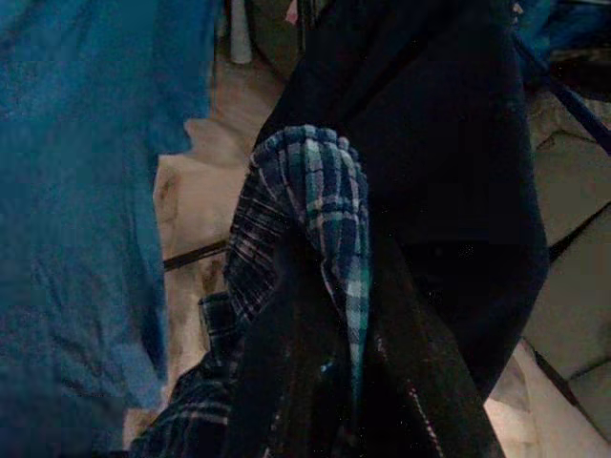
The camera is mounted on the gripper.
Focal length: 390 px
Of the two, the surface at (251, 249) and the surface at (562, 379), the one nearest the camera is the surface at (251, 249).
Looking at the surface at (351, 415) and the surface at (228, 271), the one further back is the surface at (228, 271).
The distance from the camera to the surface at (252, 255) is 12.5 centimetres.
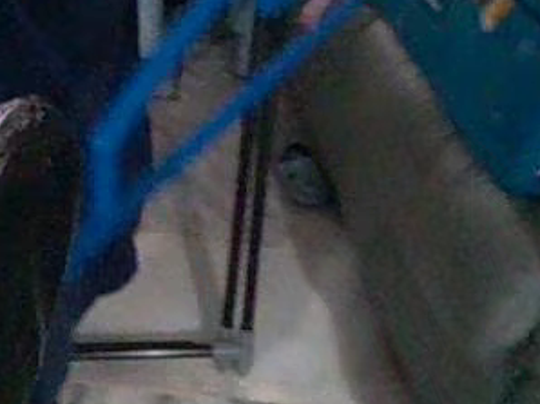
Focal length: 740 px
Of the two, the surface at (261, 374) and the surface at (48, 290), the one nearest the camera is the surface at (48, 290).
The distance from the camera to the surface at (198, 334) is 104.2 centimetres.
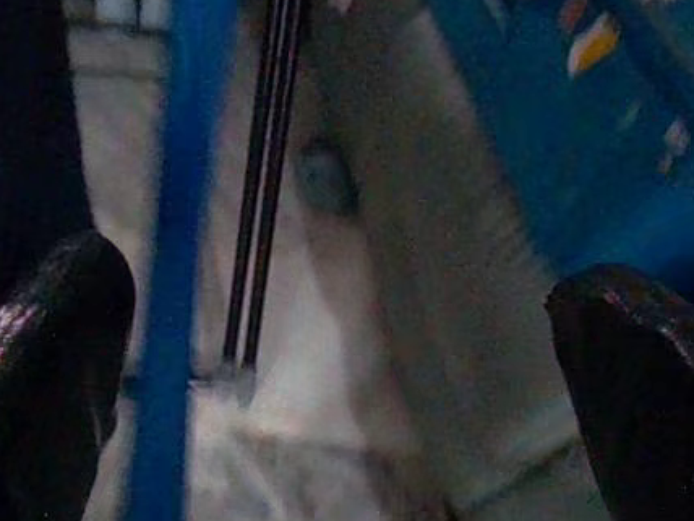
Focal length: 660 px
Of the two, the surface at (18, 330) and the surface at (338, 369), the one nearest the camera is the surface at (18, 330).
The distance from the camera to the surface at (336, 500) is 81.1 centimetres.
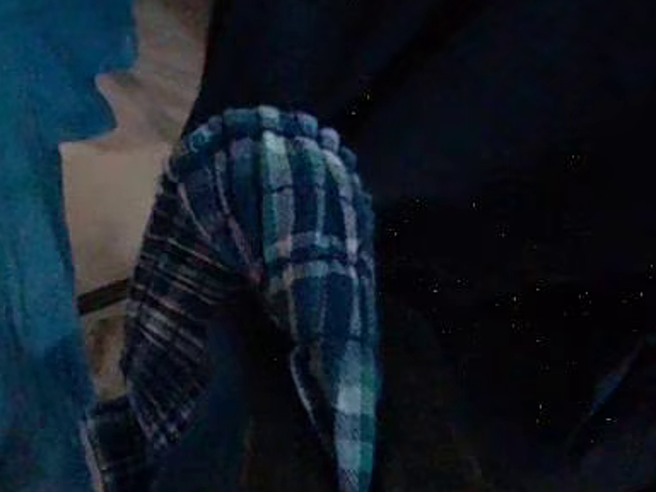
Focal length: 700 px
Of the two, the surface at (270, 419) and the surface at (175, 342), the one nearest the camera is the surface at (270, 419).
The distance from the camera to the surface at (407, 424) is 6.4 centimetres.
